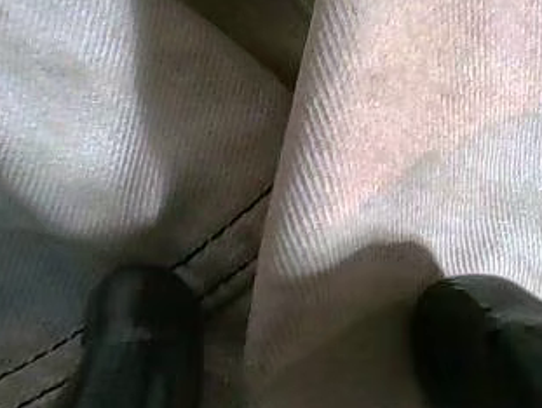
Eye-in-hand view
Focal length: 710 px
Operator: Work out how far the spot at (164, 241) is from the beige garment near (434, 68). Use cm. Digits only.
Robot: 4.3
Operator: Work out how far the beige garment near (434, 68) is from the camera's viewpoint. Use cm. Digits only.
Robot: 9.6
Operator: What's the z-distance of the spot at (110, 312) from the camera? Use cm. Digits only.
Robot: 8.1
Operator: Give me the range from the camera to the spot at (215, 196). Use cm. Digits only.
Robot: 9.8
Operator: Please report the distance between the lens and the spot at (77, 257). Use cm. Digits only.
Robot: 9.5
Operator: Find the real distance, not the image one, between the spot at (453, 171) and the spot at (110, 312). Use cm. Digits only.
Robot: 5.2
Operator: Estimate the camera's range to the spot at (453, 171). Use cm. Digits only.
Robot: 10.2
